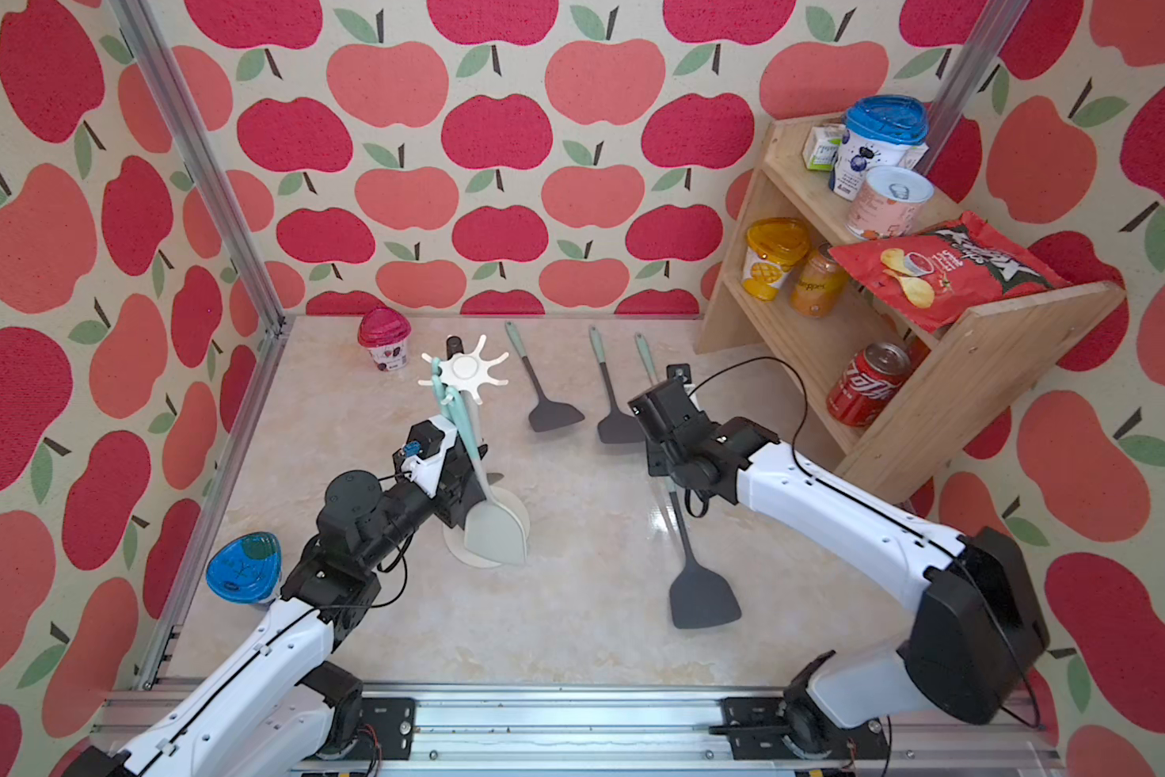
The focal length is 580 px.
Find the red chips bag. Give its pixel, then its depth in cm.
(927, 280), 63.4 cm
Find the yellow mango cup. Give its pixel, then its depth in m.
(775, 244), 0.909 m
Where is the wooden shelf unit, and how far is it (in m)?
(881, 397), 0.736 m
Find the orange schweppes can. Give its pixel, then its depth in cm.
(817, 285), 88.4 cm
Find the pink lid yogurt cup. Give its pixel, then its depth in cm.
(382, 332), 107.2 cm
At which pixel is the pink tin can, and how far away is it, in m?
(886, 203), 0.681 m
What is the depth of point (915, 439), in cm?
76.0
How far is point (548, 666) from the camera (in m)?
0.81
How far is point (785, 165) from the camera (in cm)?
83.4
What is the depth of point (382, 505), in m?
0.59
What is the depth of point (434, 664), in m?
0.81
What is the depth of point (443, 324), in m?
1.23
